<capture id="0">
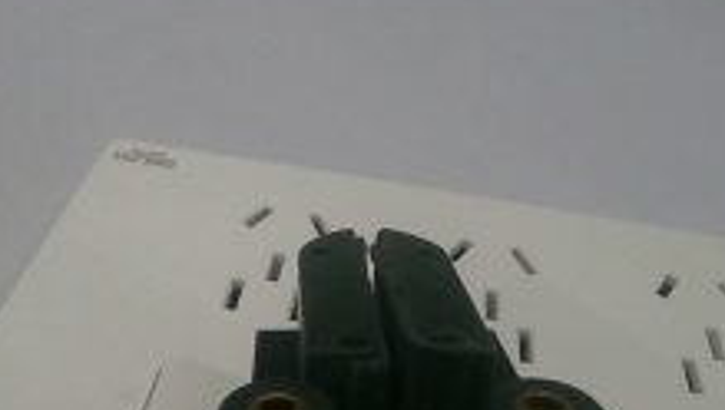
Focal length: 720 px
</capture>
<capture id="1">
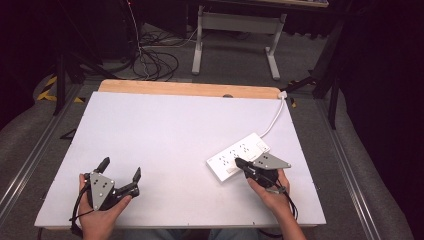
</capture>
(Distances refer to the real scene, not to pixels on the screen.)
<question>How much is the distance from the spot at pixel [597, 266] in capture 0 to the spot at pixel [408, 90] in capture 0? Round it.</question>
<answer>4 inches</answer>
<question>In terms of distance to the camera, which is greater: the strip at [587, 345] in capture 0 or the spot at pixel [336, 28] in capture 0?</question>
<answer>the spot at pixel [336, 28] in capture 0</answer>
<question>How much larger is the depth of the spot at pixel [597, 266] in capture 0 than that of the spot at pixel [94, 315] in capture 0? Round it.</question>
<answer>1 inch</answer>
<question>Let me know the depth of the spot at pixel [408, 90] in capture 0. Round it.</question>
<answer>10 inches</answer>
